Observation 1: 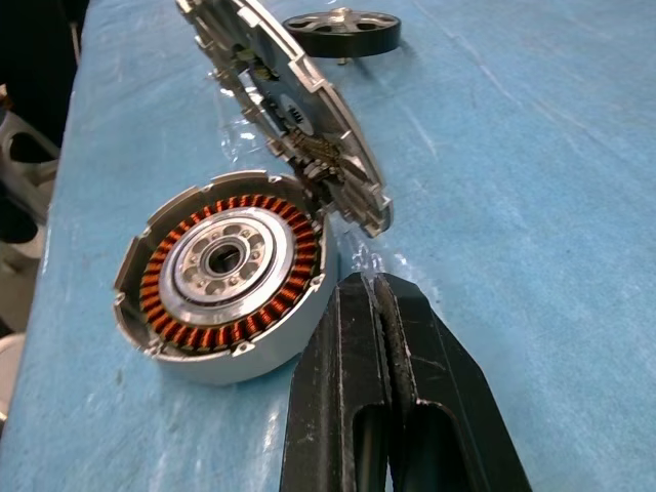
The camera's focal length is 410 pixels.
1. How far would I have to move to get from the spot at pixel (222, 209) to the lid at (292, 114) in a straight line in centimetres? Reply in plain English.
They're about 7.5 cm apart.
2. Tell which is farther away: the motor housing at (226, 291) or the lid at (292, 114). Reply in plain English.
The motor housing is the more distant one.
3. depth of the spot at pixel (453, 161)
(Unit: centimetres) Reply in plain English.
Around 20.6 cm.
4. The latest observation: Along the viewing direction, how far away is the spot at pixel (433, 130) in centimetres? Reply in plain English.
That's 22.3 cm.
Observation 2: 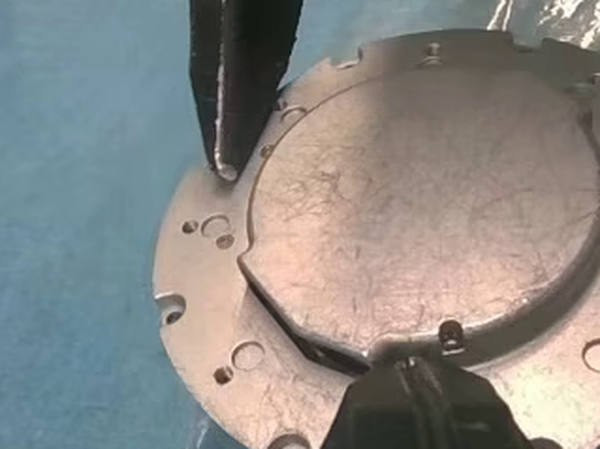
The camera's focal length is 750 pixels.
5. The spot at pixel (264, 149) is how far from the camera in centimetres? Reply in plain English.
13.9 cm.
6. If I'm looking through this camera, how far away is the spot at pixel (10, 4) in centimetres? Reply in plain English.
The depth is 30.1 cm.
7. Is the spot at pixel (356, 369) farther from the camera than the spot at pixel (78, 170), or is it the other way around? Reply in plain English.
It would be the spot at pixel (78, 170).
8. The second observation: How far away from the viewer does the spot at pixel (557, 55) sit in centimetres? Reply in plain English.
Roughly 13.4 cm.
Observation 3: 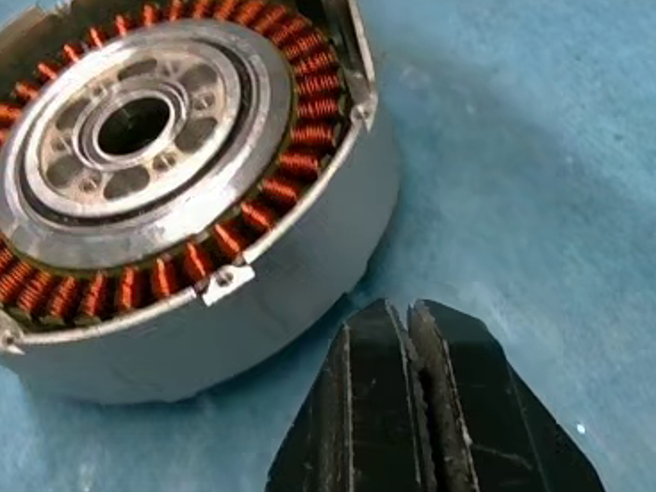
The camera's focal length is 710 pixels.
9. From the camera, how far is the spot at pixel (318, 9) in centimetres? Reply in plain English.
About 13.6 cm.
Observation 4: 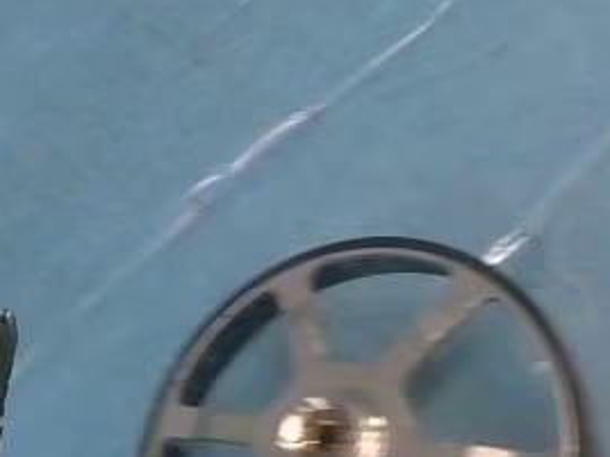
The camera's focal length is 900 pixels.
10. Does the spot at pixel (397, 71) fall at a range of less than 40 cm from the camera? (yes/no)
Yes
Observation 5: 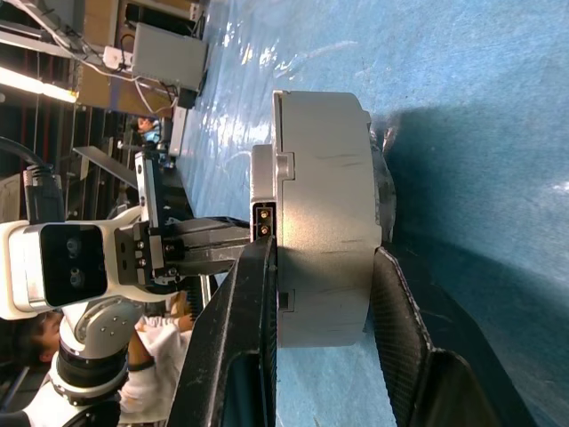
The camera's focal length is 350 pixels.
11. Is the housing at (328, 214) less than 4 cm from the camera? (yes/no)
No
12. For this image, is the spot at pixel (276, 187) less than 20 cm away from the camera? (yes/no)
Yes
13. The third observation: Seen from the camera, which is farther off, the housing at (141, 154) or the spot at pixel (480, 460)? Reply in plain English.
The farther one is the housing at (141, 154).
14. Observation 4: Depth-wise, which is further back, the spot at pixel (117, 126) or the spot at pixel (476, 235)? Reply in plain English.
I think the spot at pixel (117, 126).
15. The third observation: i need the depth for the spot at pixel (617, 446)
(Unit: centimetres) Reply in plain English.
Around 10.4 cm.
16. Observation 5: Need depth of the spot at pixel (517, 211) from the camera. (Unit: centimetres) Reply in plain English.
Estimated at 8.4 cm.
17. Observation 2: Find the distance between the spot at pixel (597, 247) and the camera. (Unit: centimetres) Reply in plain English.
Roughly 10.6 cm from the viewpoint.
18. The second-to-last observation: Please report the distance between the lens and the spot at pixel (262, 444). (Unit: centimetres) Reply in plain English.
Around 16.0 cm.
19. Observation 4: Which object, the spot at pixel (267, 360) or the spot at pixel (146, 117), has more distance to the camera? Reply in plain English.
The spot at pixel (146, 117) is the farther one.
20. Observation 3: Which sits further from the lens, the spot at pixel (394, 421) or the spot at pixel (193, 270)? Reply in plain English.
The spot at pixel (193, 270) is the farther one.
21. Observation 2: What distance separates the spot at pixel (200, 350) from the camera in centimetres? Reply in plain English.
11.8 cm, roughly.
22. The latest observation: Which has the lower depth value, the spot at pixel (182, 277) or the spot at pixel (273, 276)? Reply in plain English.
Going with the spot at pixel (273, 276).
